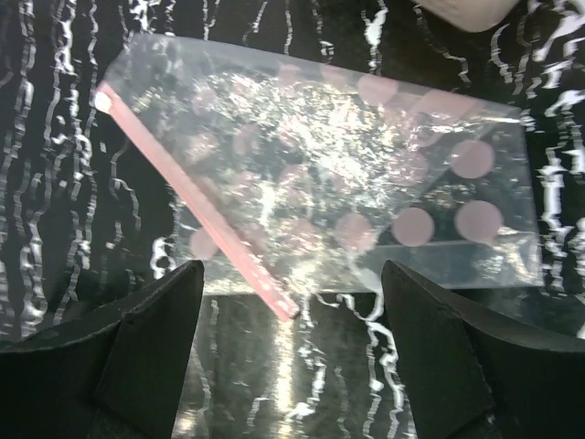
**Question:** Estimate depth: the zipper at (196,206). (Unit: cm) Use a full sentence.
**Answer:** The camera is separated from the zipper at (196,206) by 30.0cm.

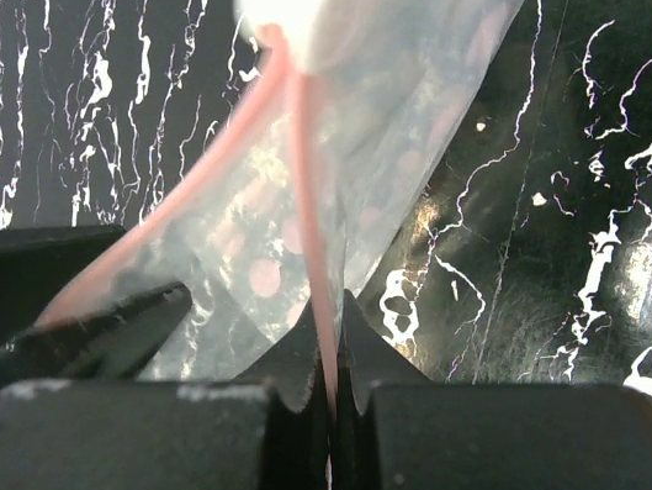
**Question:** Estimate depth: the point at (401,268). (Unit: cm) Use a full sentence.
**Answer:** The camera is separated from the point at (401,268) by 28.1cm.

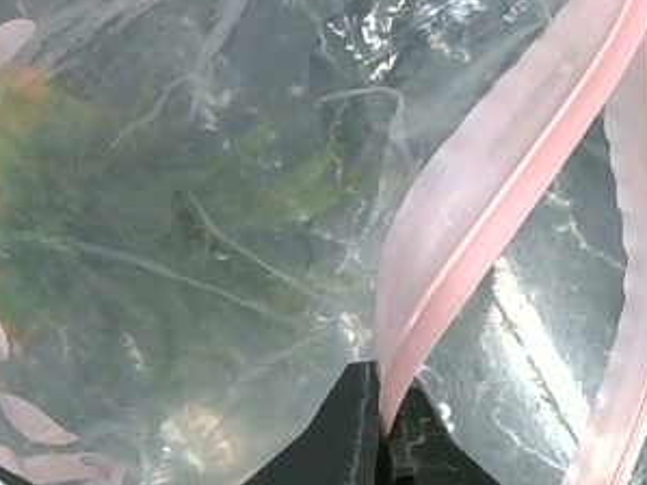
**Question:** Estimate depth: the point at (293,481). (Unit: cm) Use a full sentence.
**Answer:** The camera is separated from the point at (293,481) by 9.3cm.

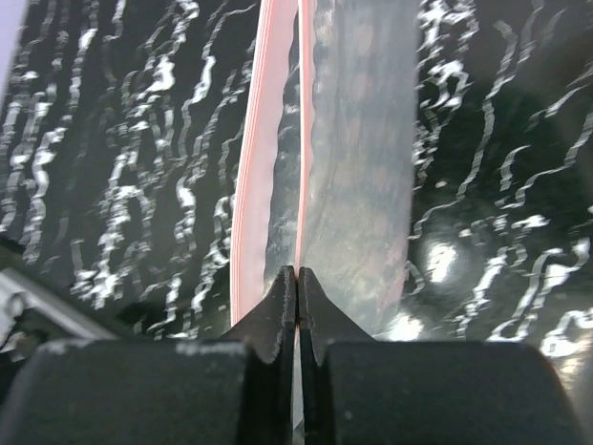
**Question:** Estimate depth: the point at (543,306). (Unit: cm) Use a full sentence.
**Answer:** The camera is separated from the point at (543,306) by 31.3cm.

